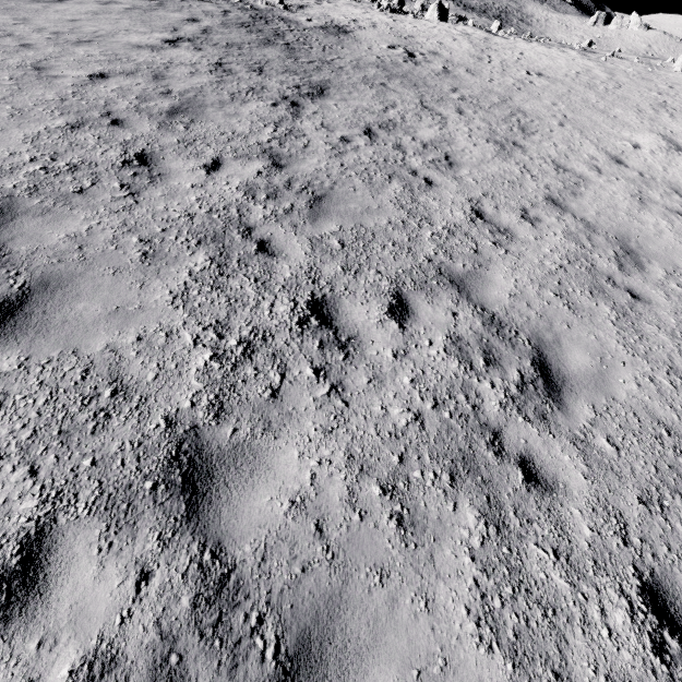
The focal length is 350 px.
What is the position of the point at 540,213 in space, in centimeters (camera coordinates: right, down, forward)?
(394, -252, 689)

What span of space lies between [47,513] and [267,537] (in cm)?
157

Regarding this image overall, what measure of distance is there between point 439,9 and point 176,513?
3576 centimetres

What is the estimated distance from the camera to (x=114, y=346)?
3.42 m

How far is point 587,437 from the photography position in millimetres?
3731

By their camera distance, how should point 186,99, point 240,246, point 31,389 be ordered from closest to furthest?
point 31,389 < point 240,246 < point 186,99

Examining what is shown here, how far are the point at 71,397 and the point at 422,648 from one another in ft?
11.1

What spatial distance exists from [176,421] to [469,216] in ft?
19.2

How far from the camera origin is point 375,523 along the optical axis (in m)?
2.85

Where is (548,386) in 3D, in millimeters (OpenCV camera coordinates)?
(2434, 539, 4081)

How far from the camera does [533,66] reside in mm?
16022

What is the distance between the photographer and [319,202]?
19.0 ft

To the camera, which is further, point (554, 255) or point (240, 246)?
point (554, 255)

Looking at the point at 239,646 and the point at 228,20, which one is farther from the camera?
the point at 228,20

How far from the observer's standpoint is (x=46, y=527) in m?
2.44

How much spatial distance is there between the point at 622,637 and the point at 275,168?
7.26 metres

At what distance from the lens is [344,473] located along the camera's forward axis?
10.0 feet

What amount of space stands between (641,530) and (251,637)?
3481 millimetres

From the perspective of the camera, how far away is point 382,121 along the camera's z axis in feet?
29.1

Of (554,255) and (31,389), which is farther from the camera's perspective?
(554,255)

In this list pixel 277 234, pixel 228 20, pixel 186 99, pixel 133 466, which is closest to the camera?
pixel 133 466

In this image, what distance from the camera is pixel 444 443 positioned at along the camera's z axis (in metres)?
3.41

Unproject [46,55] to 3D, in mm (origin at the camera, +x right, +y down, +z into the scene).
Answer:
(-6277, -6089, 7523)
